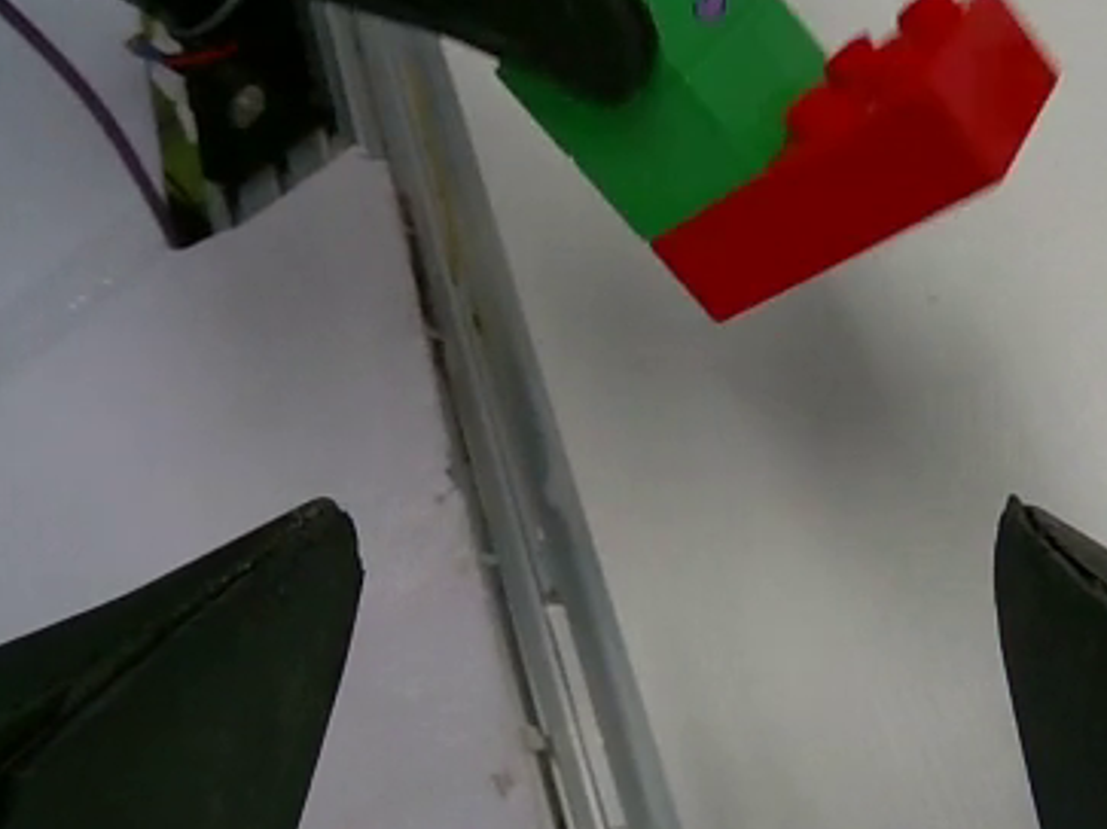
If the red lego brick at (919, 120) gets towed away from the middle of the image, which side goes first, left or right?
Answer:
Right
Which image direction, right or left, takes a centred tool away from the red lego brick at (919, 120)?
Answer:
Left
